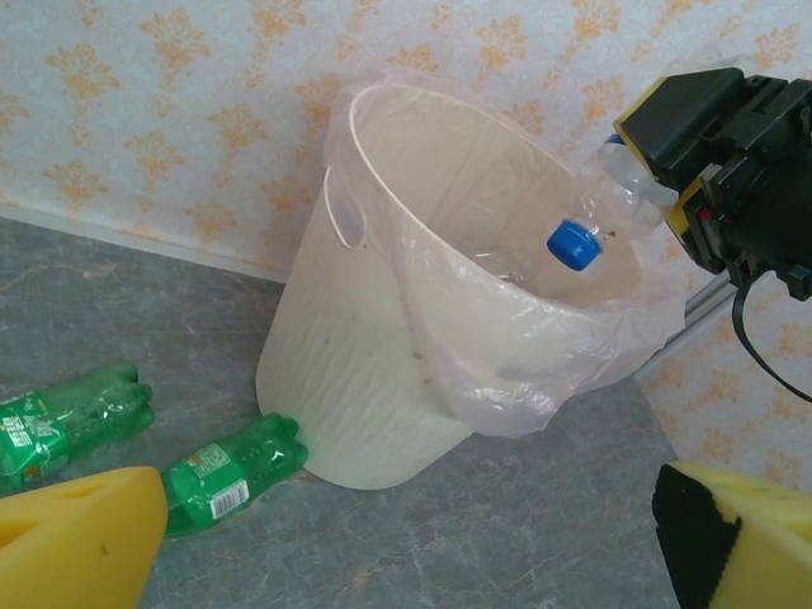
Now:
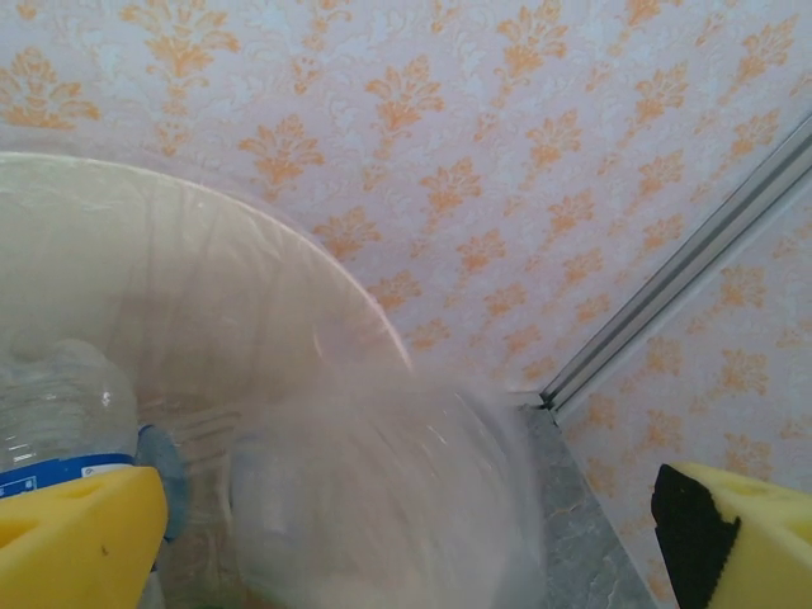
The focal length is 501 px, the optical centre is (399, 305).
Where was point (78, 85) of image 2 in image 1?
[436, 66]
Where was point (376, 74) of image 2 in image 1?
[591, 82]
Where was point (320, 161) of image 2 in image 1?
[539, 132]
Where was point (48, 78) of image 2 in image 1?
[425, 60]
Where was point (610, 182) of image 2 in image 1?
hidden
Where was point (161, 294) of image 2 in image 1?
[456, 189]
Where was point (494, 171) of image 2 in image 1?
hidden
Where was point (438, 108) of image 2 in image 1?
[619, 109]
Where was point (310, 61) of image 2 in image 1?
[558, 70]
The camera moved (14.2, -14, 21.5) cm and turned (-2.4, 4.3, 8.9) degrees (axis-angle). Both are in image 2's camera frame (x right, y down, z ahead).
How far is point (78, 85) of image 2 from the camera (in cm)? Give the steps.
Same point in image 1: (436, 66)
Lens distortion: small
With the camera's turn undone = (436, 66) rotated by (2.4, -4.3, -8.9) degrees = (359, 40)
Shift in x = 359 − 78 = 281 px
Pixels from centre = 359 − 399 = -40 px
Depth = (focal length × move right − pixels from centre × move ahead) ÷ shift = (501 × 14.2 − (-40) × 21.5) ÷ 281 = (7114.2 − (-860)) ÷ 281 = 7974.2 ÷ 281 = 28.4 cm
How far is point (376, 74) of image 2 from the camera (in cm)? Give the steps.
Same point in image 1: (591, 82)
Lens distortion: small
With the camera's turn undone = (591, 82) rotated by (2.4, -4.3, -8.9) degrees = (515, 38)
Shift in x = 515 − 376 = 139 px
Pixels from centre = 515 − 399 = 116 px
Depth = (focal length × move right − pixels from centre × move ahead) ÷ shift = (501 × 14.2 − 116 × 21.5) ÷ 139 = (7114.2 − 2494) ÷ 139 = 4620.2 ÷ 139 = 33.2 cm
